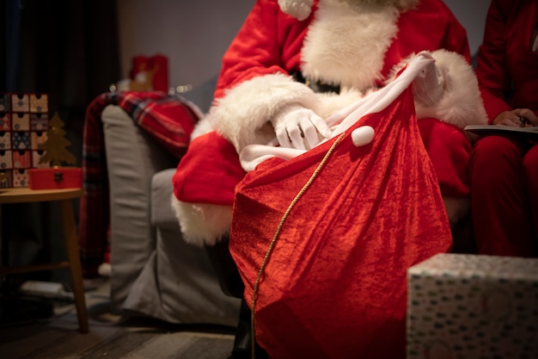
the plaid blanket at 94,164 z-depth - 278cm.
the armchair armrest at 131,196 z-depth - 265cm.
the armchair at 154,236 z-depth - 265cm.
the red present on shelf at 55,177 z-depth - 249cm.
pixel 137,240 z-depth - 265cm.
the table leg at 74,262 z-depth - 252cm.
